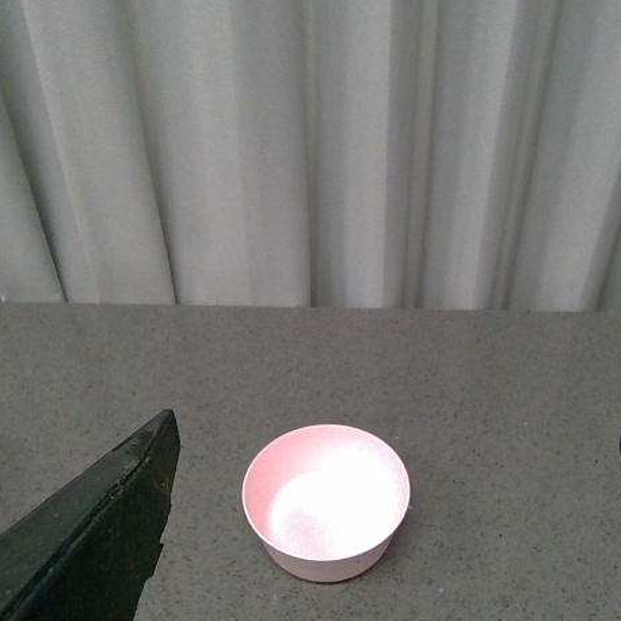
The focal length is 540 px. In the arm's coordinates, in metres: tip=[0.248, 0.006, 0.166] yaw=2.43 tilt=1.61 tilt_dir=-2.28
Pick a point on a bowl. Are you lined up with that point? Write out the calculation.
Bowl: at (327, 501)
Spot straight below the gripper: below the image
Offset right in the image ~ -0.029 m
Offset up in the image ~ 0.231 m
Image right, in the arm's axes = (cos(yaw), sin(yaw)) = (cos(2.43), sin(2.43)) = (-0.757, 0.653)
Image up, in the arm's axes = (-sin(yaw), cos(yaw)) = (-0.653, -0.757)
Move = offset right * image right + offset up * image up = -0.029 * (-0.757, 0.653) + 0.231 * (-0.653, -0.757) = (-0.129, -0.194) m
New position = tip + move = (0.248, 0.006) + (-0.129, -0.194) = (0.119, -0.188) m
Length of the move = sqrt((-0.129)**2 + (-0.194)**2) = 0.233 m
Lined up (within 0.02 m)? 0.233 >= 0.02, so no
